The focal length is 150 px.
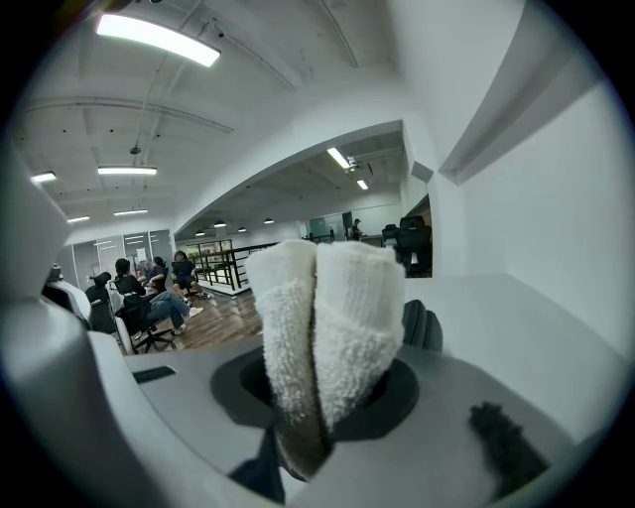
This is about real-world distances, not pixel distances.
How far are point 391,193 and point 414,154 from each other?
445.3cm

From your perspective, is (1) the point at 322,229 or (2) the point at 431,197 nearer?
(2) the point at 431,197

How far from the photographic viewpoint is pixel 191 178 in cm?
331.3

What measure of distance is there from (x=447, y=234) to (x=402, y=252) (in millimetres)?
1048

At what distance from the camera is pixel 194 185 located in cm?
327.2

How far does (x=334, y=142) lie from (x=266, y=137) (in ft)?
3.88

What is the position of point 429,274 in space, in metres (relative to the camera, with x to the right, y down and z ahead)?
(1.671, 0.274, 1.982)

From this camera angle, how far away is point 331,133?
57.36 inches

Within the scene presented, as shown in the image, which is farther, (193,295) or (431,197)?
(193,295)

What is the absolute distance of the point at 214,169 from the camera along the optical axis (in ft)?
8.80

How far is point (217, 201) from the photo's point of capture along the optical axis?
9.602 ft

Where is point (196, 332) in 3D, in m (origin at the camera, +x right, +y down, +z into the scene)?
(-1.714, 1.065, 1.588)

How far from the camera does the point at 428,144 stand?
98.7cm

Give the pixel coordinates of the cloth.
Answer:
(322,318)

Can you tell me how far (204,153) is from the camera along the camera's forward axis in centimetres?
280.2

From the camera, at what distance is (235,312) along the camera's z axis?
7.279 ft

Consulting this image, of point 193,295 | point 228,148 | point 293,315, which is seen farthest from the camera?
point 193,295

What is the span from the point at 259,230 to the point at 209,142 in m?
3.39

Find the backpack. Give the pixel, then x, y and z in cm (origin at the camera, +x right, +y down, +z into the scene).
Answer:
(424, 324), at (13.8, 9.1, 16.4)
